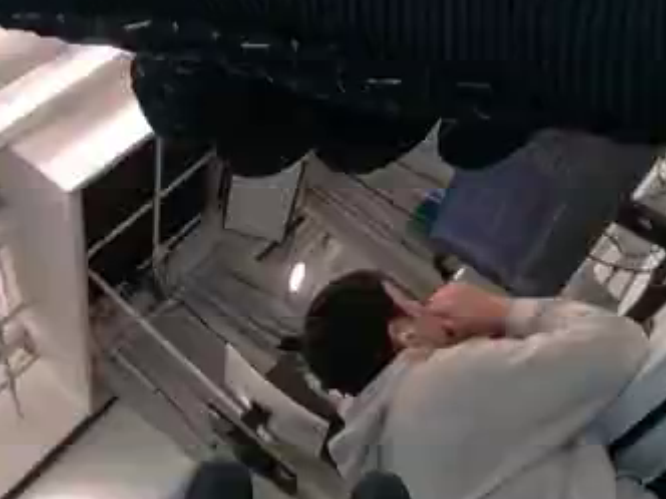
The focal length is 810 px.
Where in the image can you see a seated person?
(476, 413)

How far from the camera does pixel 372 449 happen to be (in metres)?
1.119

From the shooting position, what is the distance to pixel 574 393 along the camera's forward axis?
1.060 m

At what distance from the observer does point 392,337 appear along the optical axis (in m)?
1.284

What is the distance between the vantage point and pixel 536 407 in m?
1.057

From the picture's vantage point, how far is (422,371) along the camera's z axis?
43.74 inches

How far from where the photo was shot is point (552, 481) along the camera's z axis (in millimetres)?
1066
